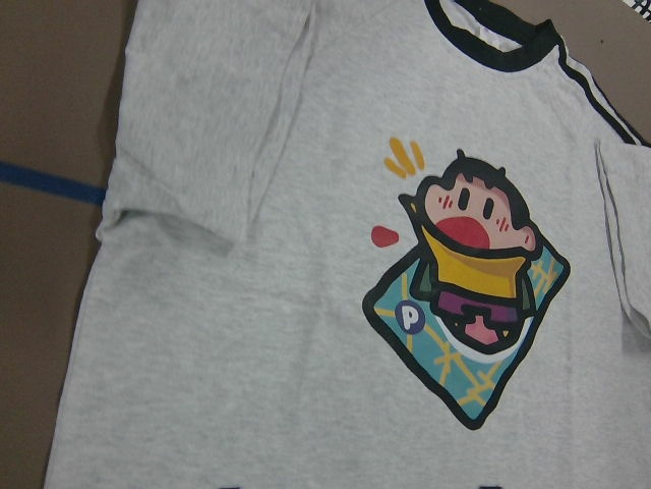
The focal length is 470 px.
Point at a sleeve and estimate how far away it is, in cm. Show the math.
Location: (623, 163)
Endpoints: (623, 144), (623, 310)
Apparent size = 310 − 144 = 166 px
Actual size ≈ 15.5 cm
Depth = focal length × actual size / apparent size = 470 × 15.5 / 166 = 43.9 cm
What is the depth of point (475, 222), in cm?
36.3
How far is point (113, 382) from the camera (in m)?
0.242
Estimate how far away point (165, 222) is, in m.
0.260
